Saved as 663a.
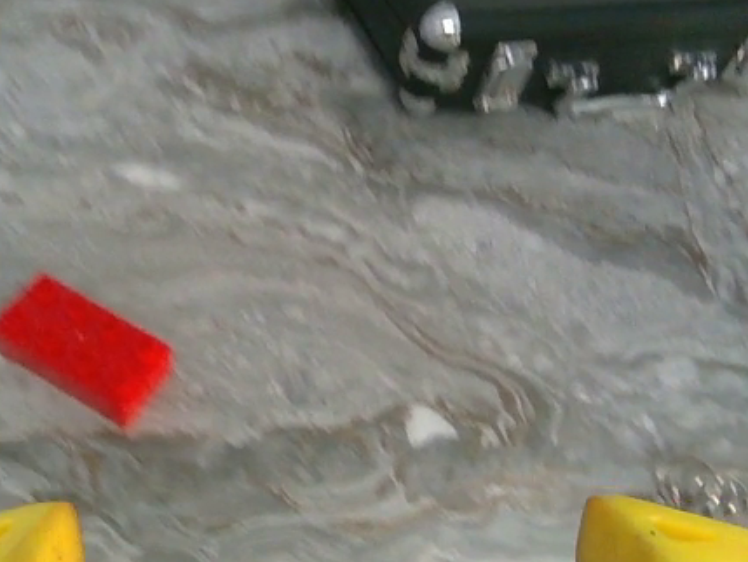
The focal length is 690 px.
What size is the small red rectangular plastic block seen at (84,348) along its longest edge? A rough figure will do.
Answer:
7 cm.
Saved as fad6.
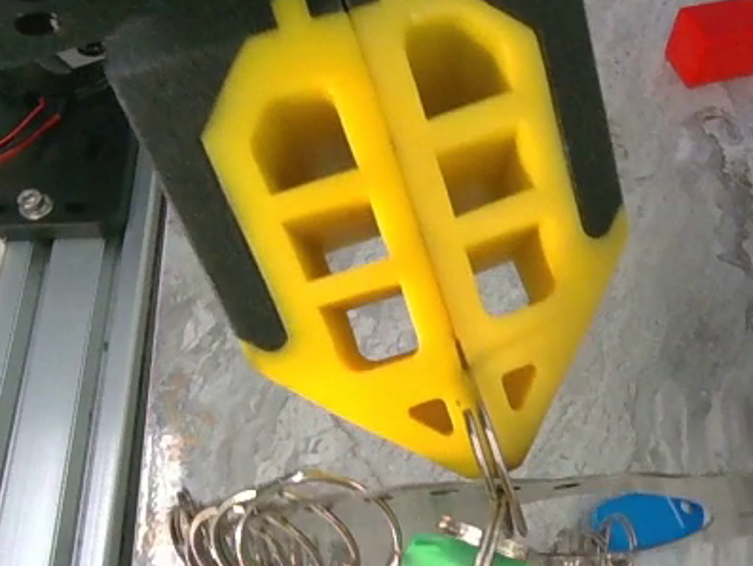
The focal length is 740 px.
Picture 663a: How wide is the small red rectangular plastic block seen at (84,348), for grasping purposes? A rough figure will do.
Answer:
3 cm.
